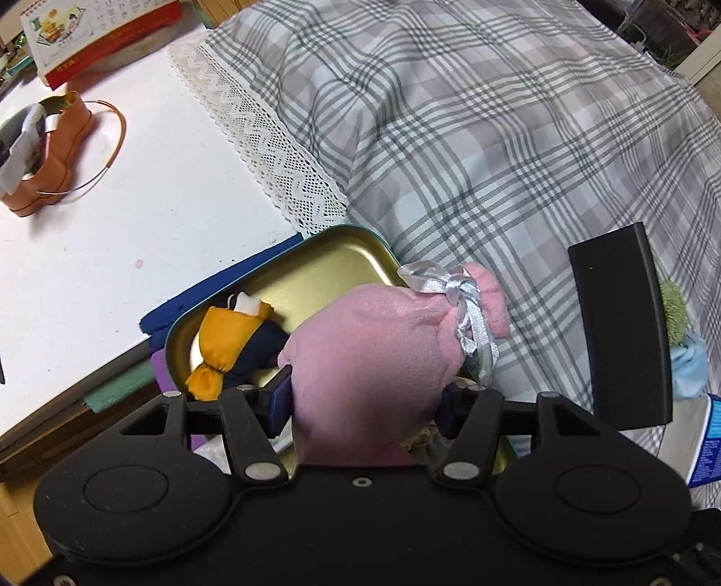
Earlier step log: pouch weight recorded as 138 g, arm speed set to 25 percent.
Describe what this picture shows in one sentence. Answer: A black gripper holds a pink drawstring pouch over a gold-coloured tin containing small items, between a white surface and a grey plaid cloth.
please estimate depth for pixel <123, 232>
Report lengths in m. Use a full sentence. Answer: In this image, the depth of pixel <123, 232> is roughly 0.283 m.
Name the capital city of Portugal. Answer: Lisbon
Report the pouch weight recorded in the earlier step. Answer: The recorded pouch weight was 138 g.
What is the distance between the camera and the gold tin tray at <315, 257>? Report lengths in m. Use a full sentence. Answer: The gold tin tray at <315, 257> has a depth from the camera of 0.282 m.
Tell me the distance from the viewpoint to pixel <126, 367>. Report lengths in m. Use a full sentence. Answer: Pixel <126, 367> is at a depth of 0.287 m.
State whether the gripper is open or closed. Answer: The gripper is partly open, with its jaws on either side of a soft pouch.
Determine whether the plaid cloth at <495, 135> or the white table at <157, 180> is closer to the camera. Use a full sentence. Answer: Out of the plaid cloth at <495, 135> and the white table at <157, 180>, closest to the camera is the plaid cloth.
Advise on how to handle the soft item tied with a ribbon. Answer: Grip it gently around its full body so that it isn't crushed and the ribbon doesn't come loose.
